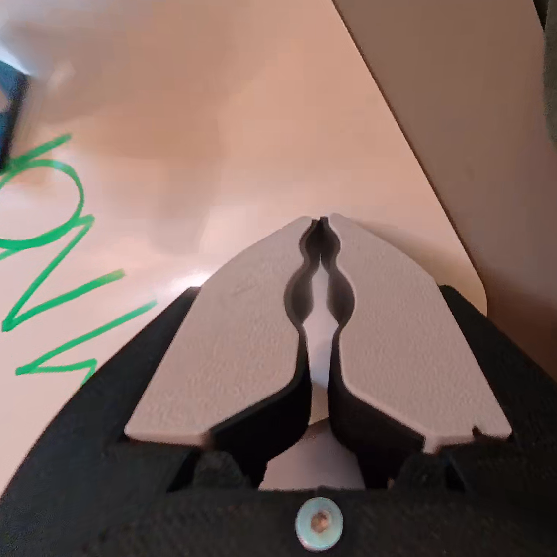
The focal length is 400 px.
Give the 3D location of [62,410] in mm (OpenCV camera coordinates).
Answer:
(-35, 22, 74)

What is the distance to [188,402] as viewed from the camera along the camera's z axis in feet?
0.24

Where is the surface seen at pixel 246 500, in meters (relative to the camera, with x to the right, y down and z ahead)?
(-0.003, 0.028, 0.055)

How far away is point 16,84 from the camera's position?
7.74 inches

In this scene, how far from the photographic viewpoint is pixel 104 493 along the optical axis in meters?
0.06

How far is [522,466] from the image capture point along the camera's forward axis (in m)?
0.06

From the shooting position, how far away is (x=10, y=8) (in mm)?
207

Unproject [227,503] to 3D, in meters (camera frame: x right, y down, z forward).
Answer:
(-0.006, 0.029, 0.055)

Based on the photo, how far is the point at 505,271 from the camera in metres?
0.12

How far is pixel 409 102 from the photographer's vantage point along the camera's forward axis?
0.14 metres

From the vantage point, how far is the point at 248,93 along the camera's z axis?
0.16 metres

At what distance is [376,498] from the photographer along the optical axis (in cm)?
5.4
